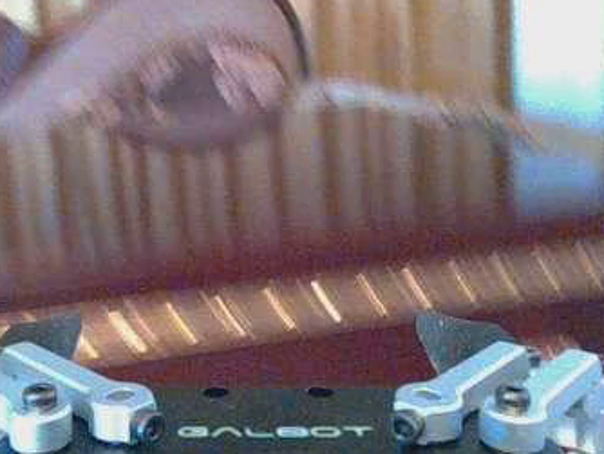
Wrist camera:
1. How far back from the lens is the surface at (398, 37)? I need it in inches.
~95.2 inches.
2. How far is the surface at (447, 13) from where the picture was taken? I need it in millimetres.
~2395 millimetres.
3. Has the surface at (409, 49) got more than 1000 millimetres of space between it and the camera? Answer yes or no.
Yes.
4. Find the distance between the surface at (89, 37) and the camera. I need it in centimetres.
~173.6 centimetres.
